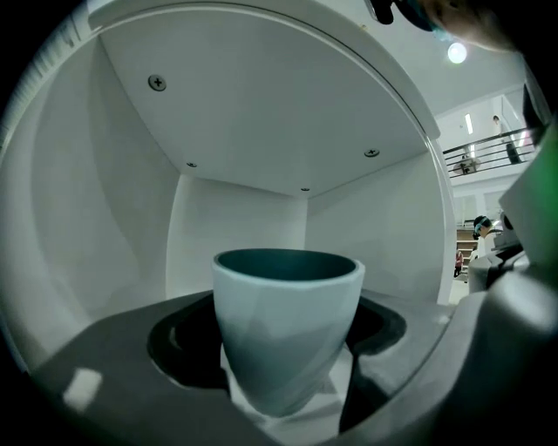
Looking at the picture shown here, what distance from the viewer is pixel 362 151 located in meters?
0.103

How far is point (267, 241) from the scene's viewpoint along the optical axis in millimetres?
244

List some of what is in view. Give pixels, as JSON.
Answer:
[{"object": "pale blue-grey cup", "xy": [288, 323]}]

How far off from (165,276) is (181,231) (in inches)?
3.17

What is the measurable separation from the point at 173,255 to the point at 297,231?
23.1 cm

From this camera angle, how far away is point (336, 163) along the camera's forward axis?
131 mm

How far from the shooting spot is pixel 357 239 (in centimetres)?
15.0

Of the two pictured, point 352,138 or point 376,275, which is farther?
point 376,275

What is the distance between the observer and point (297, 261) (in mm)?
102

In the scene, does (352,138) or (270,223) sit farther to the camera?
(270,223)

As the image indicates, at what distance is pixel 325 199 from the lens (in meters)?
0.217

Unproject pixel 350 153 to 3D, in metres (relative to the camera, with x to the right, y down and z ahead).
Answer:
(0.069, -0.068, 0.111)

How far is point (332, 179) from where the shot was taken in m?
0.171

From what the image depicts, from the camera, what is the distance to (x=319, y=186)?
20.0 centimetres

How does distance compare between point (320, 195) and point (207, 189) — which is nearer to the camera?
point (207, 189)

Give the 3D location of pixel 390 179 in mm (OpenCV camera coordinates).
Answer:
(116, -47, 111)

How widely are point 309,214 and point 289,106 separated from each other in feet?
0.679

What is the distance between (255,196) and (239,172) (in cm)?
6.8
